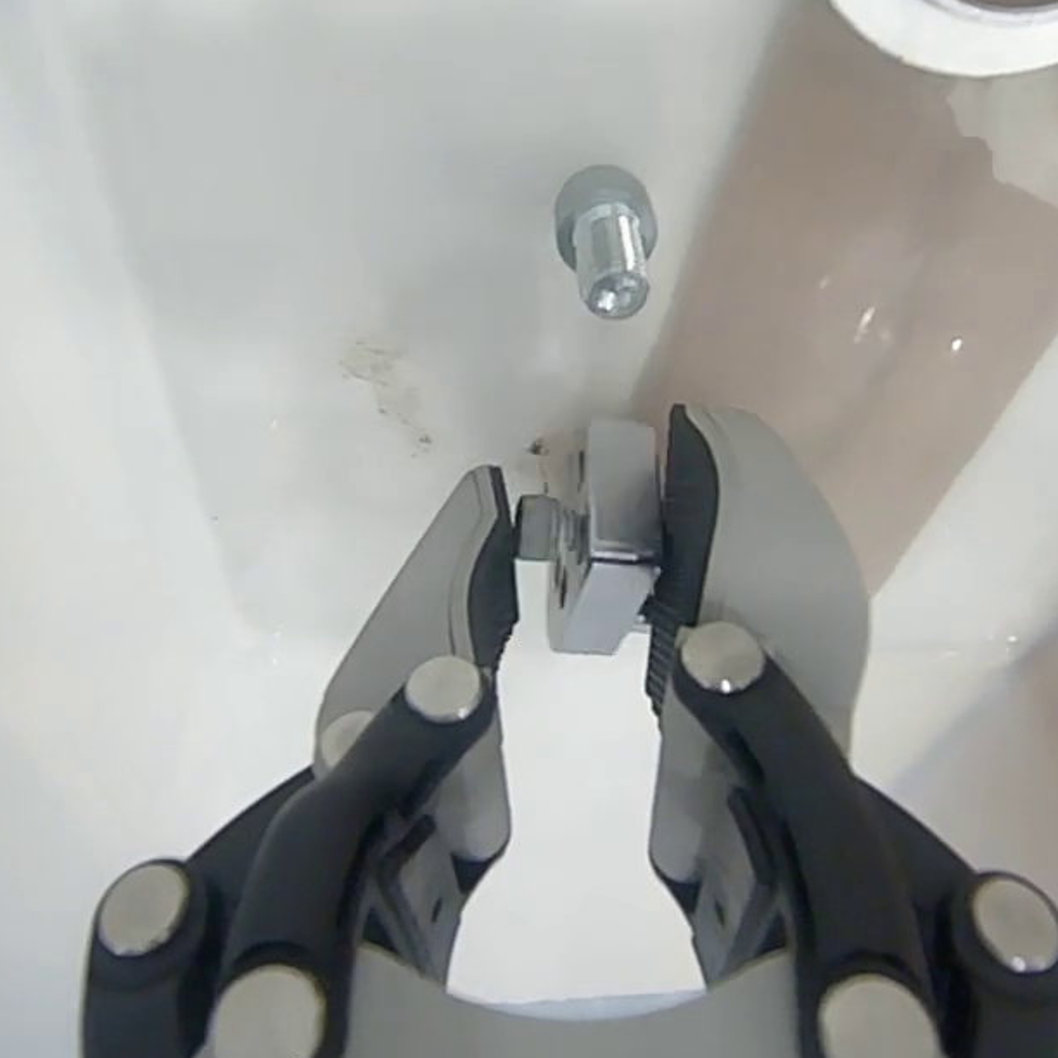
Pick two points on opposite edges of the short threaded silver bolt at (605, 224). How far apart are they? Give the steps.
Actual size ≈ 2.0 cm
Edges: (602, 164), (611, 320)
Size in the image = √((611 - 602)² + (320 - 164)²) = 156 px
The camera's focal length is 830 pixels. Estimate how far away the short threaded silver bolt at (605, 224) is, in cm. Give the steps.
Depth = focal length · actual size / size in the image = 830 · 2.0 / 156 = 10.6 cm
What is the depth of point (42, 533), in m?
0.137
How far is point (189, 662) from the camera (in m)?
0.167
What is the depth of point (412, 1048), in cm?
5.8
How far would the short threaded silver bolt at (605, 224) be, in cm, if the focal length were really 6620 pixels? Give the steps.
Depth = focal length · actual size / size in the image = 6620 · 2.0 / 156 = 84.9 cm
